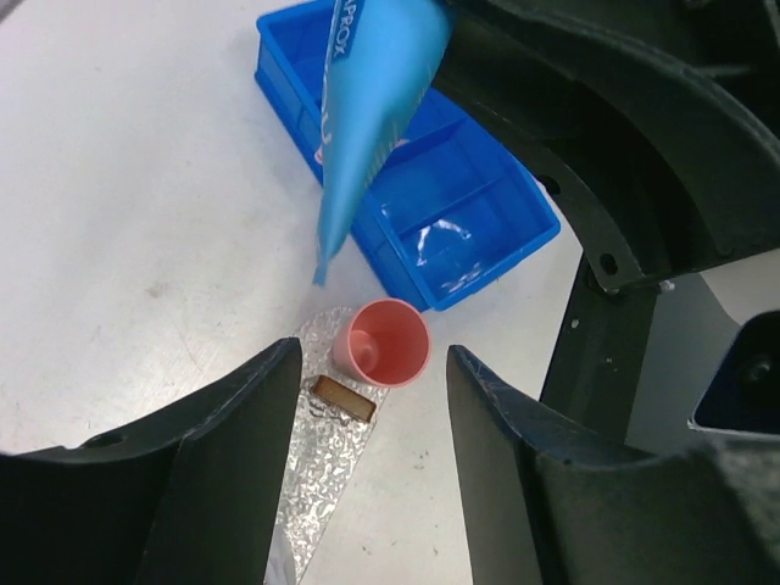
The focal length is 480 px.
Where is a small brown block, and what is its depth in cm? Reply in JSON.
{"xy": [334, 393], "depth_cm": 42.1}
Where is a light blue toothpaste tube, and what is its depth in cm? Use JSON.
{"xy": [388, 43], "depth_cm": 11.7}
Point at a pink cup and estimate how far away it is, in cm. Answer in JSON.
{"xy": [383, 346], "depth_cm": 51.3}
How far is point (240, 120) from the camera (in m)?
0.533
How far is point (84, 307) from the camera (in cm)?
44.2
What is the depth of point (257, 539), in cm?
10.8
